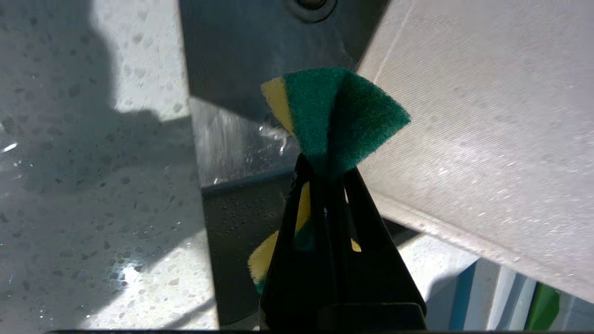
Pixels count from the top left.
I want to know how far pixel (224,137) is from the camera.
A) 18.6 centimetres
B) 37.7 centimetres
B
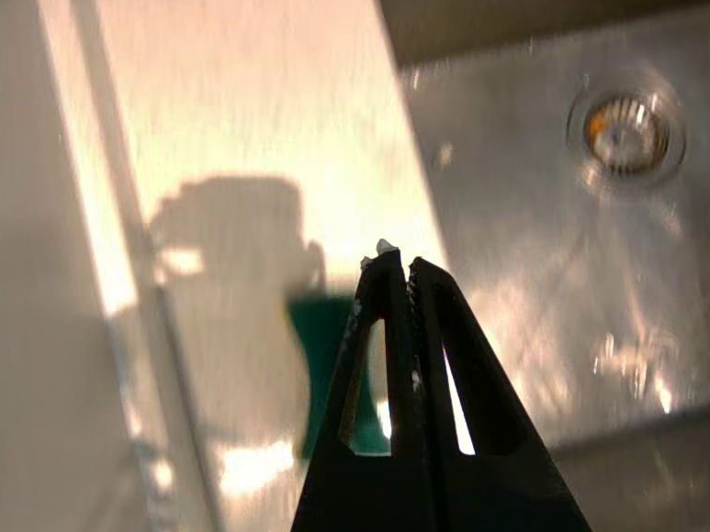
I want to know how far pixel (678,392) is from the camera.
A) 27.3 centimetres
B) 53.7 centimetres
C) 105.6 centimetres
B
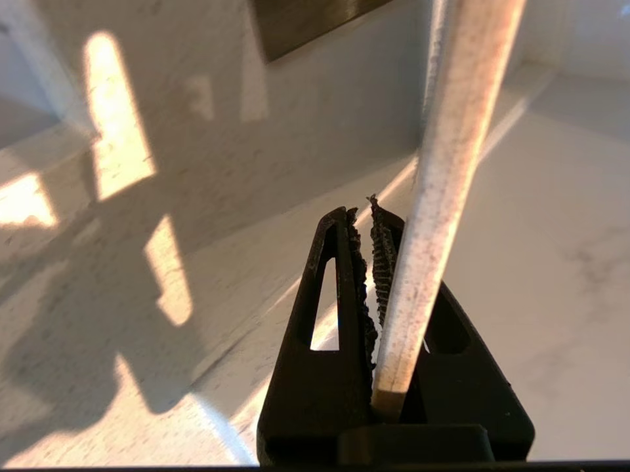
I want to know how far pixel (568,45) is from the camera.
A) 57.2 centimetres
B) 30.1 centimetres
C) 8.3 centimetres
D) 15.8 centimetres
A
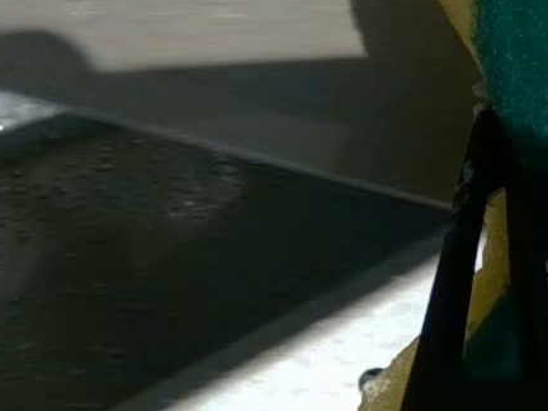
I want to know how far pixel (79,244) is from the camera.
A) 32.3 centimetres
B) 104.6 centimetres
C) 58.2 centimetres
A
